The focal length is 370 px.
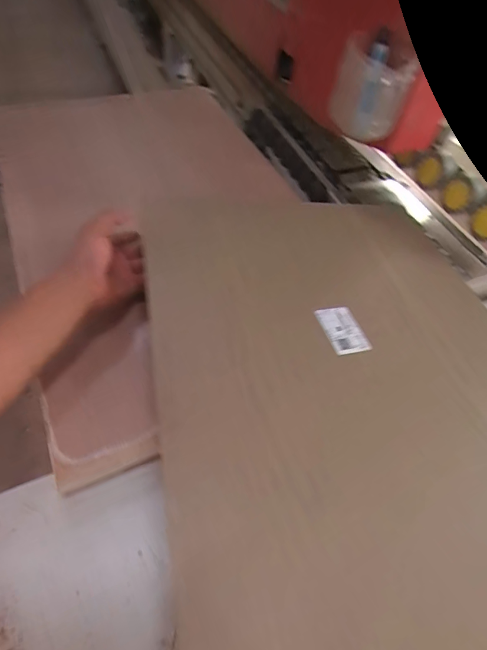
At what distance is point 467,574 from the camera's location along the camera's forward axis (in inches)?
10.49

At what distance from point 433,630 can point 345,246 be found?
0.397 metres

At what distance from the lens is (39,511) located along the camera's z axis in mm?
354

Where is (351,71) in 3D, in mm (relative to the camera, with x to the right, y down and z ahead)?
(145, -339, 493)

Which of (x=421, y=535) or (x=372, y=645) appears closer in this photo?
(x=372, y=645)

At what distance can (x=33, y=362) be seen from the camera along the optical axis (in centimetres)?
33.8

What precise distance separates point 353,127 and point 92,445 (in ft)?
1.702

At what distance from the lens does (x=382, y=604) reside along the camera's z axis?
247mm

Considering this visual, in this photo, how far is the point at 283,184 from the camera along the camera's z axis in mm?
745

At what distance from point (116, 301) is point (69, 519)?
0.226 meters

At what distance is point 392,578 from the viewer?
0.258 m

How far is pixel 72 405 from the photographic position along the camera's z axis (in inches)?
15.07

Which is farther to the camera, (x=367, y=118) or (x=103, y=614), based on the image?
(x=367, y=118)

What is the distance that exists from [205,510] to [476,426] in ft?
0.832

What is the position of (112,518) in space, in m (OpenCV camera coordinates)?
(-0.128, 0.189, 0.359)

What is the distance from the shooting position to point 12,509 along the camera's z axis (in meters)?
0.354

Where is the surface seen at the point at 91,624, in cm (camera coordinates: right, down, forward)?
(-12.9, 25.3, 31.2)

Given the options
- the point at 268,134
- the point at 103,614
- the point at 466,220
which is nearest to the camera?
the point at 103,614

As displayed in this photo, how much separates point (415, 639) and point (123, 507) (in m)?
0.264

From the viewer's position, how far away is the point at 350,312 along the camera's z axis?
0.411 m

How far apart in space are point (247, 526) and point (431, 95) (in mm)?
565

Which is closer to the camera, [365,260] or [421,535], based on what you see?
[421,535]

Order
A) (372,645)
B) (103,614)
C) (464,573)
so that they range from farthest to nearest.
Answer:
(103,614) > (464,573) > (372,645)
